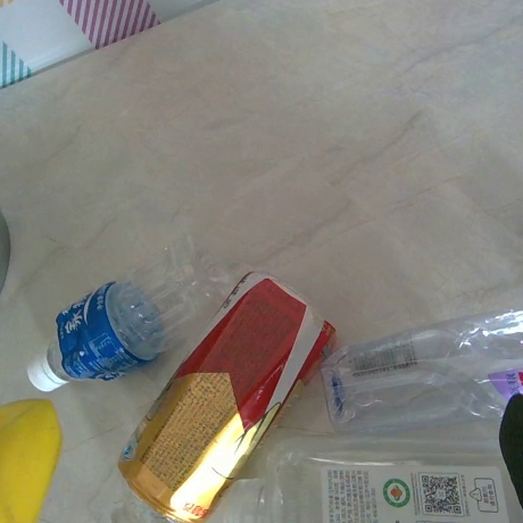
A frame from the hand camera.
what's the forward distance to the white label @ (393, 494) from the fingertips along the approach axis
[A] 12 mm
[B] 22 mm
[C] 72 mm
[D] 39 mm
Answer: C
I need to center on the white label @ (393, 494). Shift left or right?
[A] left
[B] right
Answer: B
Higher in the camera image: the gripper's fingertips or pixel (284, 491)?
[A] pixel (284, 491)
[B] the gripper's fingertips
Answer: B
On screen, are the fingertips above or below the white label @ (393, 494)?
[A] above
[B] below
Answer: A
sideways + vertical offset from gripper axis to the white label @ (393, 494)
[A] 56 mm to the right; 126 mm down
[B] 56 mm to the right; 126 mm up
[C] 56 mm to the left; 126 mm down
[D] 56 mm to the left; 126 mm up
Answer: A
